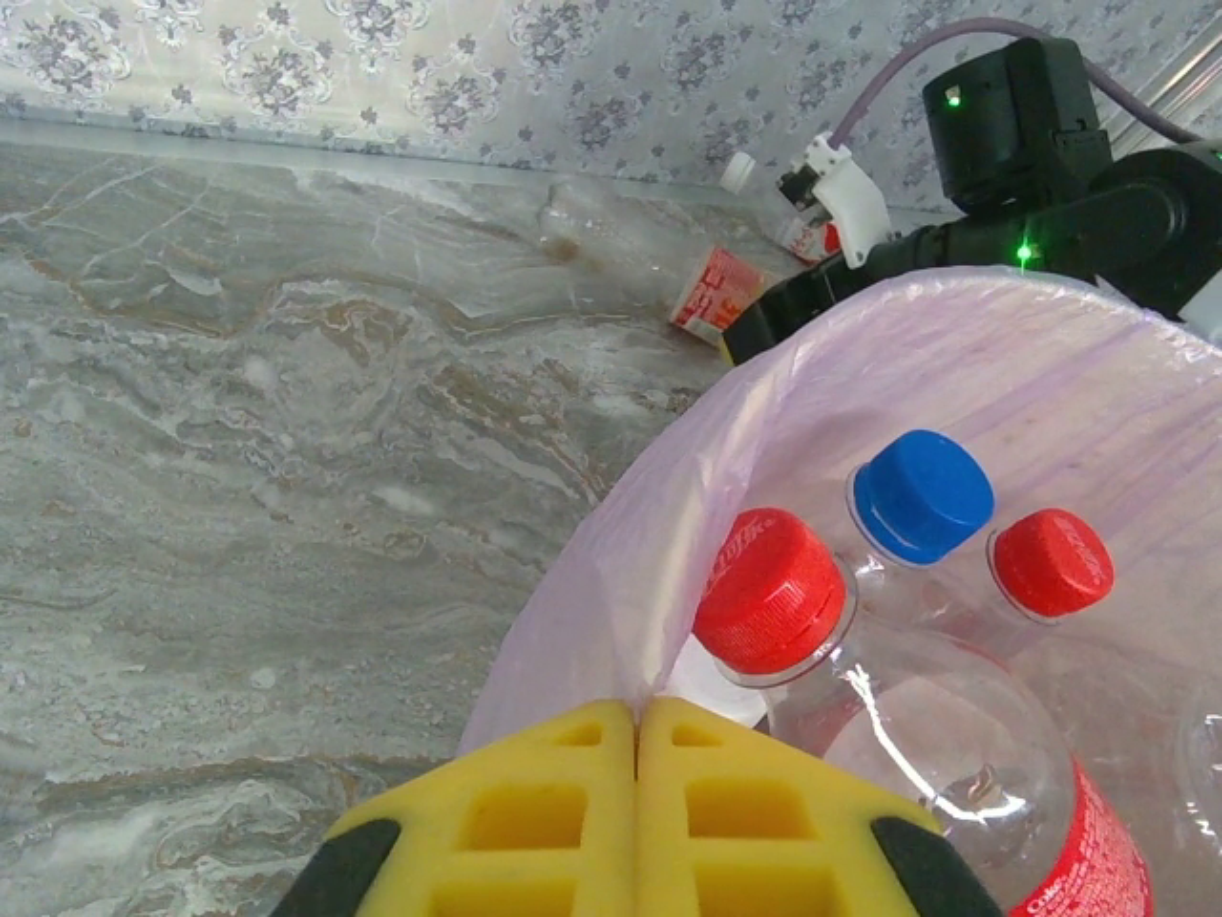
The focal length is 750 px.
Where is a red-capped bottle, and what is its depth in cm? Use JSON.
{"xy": [905, 707], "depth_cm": 15.5}
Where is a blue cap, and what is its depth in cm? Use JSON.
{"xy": [923, 497], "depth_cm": 17.6}
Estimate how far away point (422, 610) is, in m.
0.39
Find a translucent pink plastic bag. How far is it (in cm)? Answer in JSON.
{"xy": [1083, 400], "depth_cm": 20.9}
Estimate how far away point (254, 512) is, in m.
0.38
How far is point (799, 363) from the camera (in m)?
0.14
